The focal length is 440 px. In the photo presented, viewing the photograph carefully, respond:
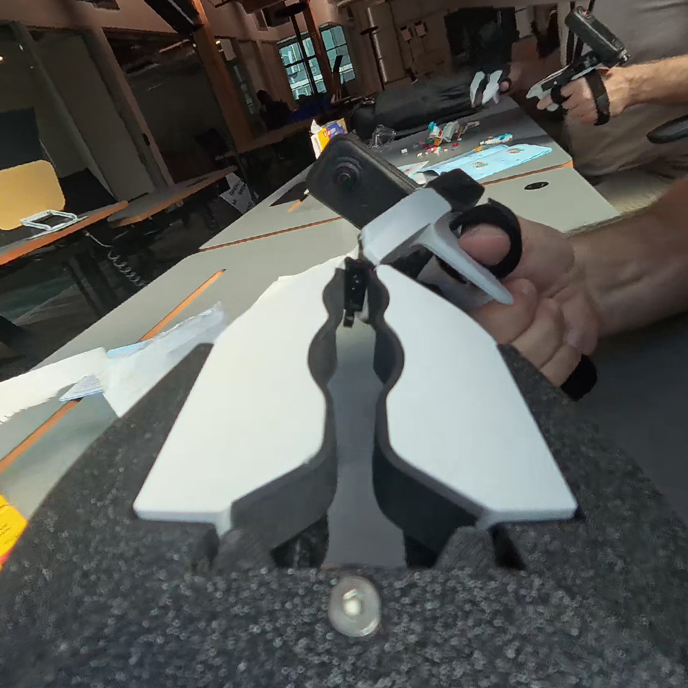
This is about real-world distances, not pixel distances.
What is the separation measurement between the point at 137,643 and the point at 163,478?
2.4cm

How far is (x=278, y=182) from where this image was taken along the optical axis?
462.4 centimetres

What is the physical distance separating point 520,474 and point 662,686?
1.08 inches

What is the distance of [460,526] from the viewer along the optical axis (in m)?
0.067

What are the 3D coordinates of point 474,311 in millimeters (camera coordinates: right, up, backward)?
(66, 18, -218)

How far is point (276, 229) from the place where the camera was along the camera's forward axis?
0.912m

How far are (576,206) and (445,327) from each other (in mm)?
540

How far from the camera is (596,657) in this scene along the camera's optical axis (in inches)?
1.90

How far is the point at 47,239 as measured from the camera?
184.4 cm

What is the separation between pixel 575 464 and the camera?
71mm

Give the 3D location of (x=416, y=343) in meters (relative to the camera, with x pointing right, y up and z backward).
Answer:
(0.016, 0.001, -0.095)

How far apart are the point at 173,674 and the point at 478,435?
0.168ft

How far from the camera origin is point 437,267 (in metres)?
0.230

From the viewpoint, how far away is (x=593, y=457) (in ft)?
0.235

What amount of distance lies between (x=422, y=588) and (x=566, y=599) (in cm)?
1.6

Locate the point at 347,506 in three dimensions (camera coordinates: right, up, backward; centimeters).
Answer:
(0.3, -9.0, -26.3)

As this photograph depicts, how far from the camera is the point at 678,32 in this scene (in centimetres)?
75.1
